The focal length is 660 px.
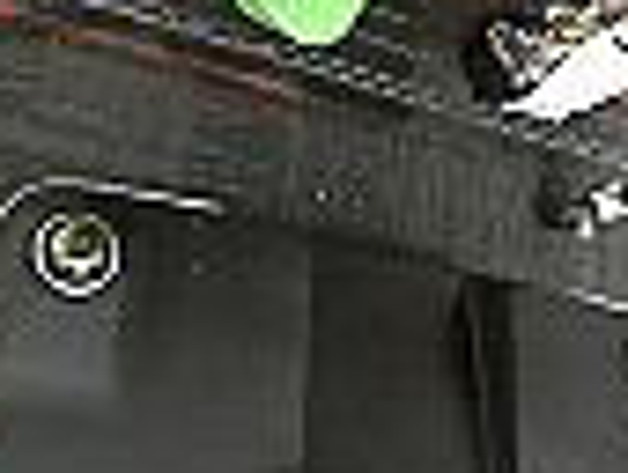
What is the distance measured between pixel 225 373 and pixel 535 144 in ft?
2.19

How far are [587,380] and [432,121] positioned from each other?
42.4 centimetres

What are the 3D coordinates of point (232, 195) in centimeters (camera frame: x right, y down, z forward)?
(-9.4, -4.6, 76.0)

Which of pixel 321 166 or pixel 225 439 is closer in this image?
pixel 225 439

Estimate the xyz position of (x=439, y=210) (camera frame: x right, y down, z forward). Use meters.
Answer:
(0.159, -0.032, 0.864)

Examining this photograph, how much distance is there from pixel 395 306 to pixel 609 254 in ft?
1.75

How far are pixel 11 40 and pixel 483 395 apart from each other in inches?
22.90

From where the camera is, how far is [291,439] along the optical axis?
1.463 ft

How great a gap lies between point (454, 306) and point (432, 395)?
9.0cm

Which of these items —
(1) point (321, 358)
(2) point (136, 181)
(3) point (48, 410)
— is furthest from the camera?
(2) point (136, 181)

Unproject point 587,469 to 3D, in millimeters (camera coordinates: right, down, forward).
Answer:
(227, 194, 551)

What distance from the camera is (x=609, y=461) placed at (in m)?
0.56

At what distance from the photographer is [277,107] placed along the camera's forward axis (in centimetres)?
80.6

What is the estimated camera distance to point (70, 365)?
39.7 centimetres

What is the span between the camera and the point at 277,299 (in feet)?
1.56

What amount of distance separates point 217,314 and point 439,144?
0.53m

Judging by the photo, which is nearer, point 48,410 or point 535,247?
point 48,410

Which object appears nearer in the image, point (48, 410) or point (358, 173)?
point (48, 410)

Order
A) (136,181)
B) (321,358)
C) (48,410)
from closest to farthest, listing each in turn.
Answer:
(48,410)
(321,358)
(136,181)

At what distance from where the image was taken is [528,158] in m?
0.95

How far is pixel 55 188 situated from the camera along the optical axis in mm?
430

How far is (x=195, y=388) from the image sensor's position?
0.43m

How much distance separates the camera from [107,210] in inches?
17.37
